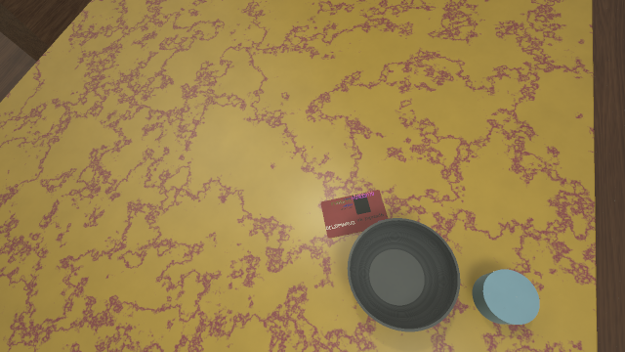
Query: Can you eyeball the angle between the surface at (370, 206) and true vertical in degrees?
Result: 90°.
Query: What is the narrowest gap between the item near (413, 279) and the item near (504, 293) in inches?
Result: 1.2 in.
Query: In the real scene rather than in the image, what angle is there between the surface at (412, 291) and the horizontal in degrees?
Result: 0°.
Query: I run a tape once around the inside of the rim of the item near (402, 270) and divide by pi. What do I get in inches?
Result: 4.5 in.
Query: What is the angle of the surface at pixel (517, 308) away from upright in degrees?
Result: 90°.
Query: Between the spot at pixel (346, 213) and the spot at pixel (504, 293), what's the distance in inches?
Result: 7.9 in.
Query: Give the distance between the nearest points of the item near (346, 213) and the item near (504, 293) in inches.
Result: 4.7 in.
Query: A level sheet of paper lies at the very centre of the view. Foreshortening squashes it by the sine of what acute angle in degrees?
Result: 64°.
